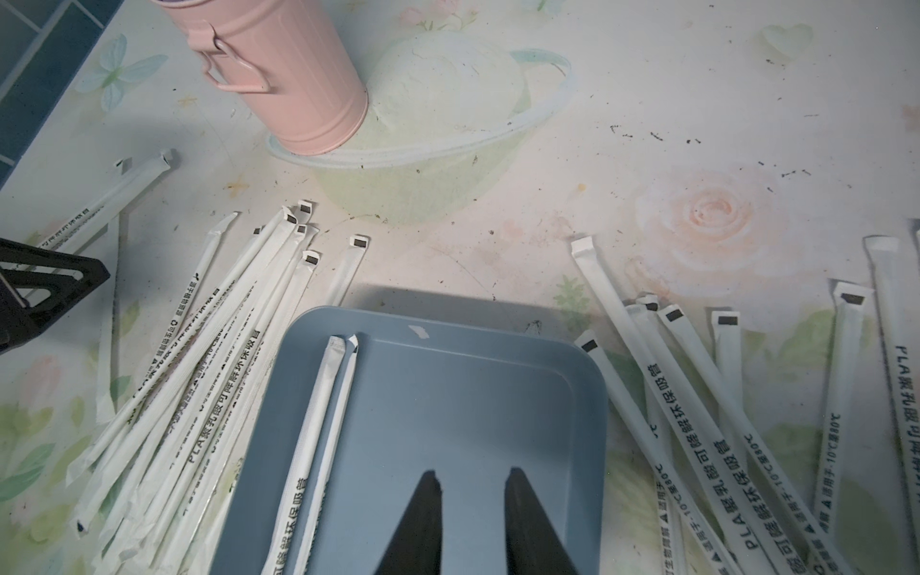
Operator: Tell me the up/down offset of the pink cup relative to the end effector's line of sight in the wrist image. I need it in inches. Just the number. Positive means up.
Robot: +5.1
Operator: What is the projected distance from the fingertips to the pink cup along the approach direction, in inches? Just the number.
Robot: 7.6
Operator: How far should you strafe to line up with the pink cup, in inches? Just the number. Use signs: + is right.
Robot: -5.0
